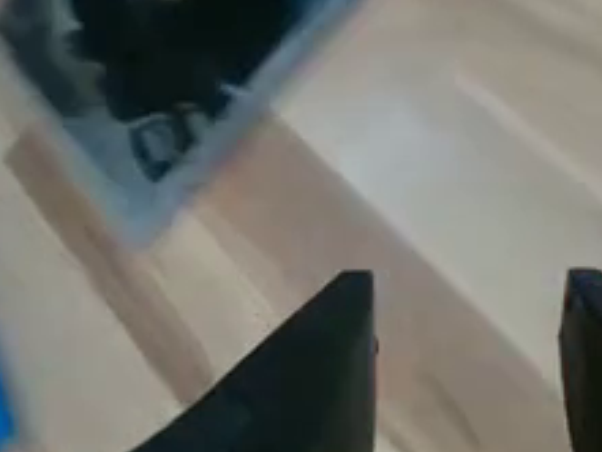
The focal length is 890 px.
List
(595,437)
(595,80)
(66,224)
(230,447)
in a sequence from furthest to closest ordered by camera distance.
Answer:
(66,224) > (595,80) > (595,437) > (230,447)

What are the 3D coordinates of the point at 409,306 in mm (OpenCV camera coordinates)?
(32, 23, 252)

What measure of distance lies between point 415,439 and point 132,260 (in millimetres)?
118

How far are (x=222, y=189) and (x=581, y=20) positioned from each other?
0.414ft

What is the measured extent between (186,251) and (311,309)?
0.206 m

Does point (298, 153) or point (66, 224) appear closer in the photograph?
point (298, 153)

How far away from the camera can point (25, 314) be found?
0.327m

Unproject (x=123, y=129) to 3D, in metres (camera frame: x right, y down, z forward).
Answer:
(-0.062, -0.035, 0.319)

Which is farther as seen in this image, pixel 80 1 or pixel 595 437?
pixel 80 1

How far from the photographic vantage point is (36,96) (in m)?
0.345

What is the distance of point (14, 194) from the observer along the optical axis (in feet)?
1.119

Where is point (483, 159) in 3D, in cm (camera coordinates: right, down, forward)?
(5.2, -1.9, 24.8)

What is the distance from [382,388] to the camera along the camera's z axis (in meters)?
0.252

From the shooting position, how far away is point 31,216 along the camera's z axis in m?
0.335

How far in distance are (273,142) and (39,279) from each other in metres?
0.105

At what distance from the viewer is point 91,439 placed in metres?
0.302

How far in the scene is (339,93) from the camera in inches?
10.84

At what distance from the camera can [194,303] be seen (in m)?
0.290

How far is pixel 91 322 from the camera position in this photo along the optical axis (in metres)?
0.311

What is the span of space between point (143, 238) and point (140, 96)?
0.170 ft

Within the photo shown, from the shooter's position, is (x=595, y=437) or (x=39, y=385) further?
(x=39, y=385)

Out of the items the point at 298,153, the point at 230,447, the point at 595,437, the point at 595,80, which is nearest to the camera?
the point at 230,447
